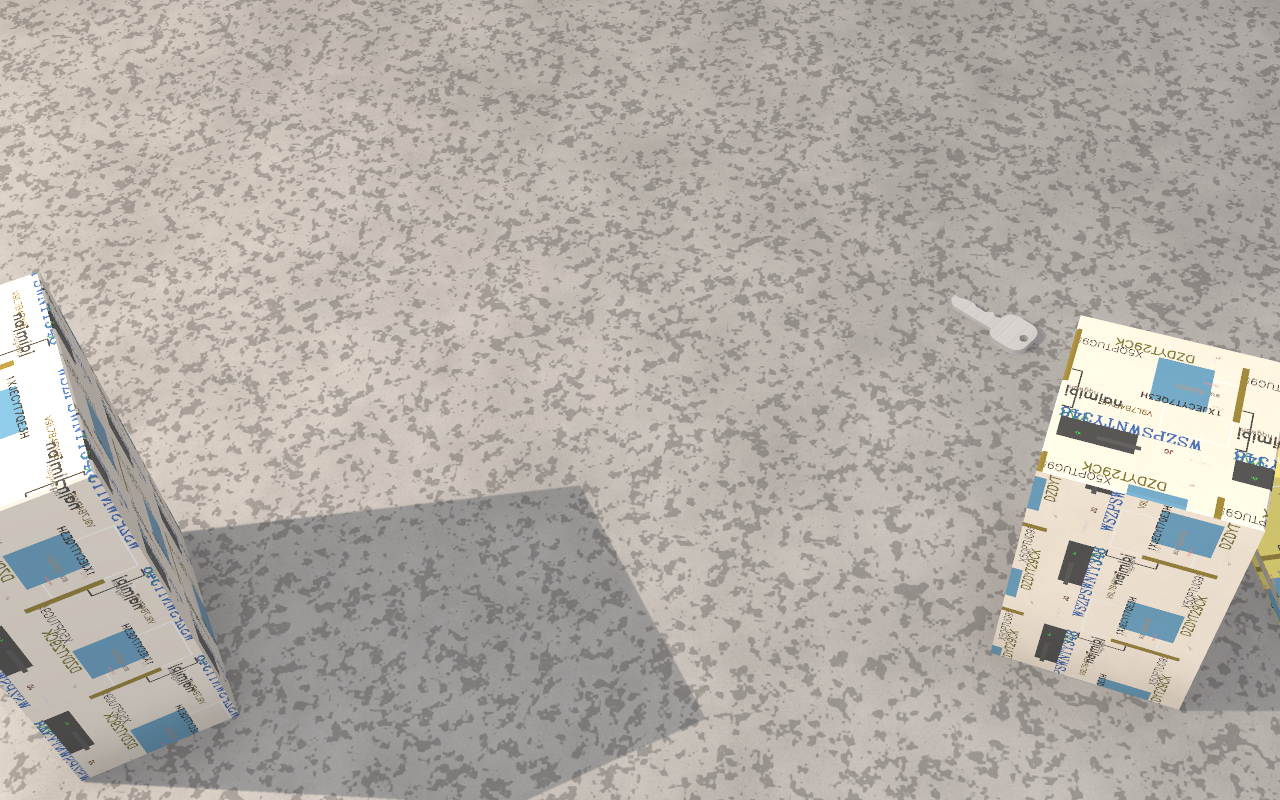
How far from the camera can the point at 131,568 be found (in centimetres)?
49.3

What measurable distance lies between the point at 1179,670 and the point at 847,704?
12.1cm

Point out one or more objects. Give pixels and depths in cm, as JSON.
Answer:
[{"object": "box", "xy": [1142, 510], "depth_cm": 47.8}]

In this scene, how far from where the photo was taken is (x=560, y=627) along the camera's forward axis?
597 mm

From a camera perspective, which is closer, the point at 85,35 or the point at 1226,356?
the point at 1226,356

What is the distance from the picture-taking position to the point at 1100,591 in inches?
20.48

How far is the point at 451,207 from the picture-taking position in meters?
0.752

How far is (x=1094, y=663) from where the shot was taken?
55.6 cm

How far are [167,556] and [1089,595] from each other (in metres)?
0.335

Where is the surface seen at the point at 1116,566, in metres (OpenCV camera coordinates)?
(0.162, 0.057, 0.506)

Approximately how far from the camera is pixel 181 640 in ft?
1.745

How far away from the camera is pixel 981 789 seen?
545 millimetres

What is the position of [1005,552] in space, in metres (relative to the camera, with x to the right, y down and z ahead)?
(0.149, 0.062, 0.607)

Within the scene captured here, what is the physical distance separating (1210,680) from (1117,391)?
13.9cm

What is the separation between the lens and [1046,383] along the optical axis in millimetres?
659

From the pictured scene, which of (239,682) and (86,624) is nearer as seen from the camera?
(86,624)

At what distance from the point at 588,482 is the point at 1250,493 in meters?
0.274

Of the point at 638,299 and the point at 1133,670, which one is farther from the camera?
the point at 638,299
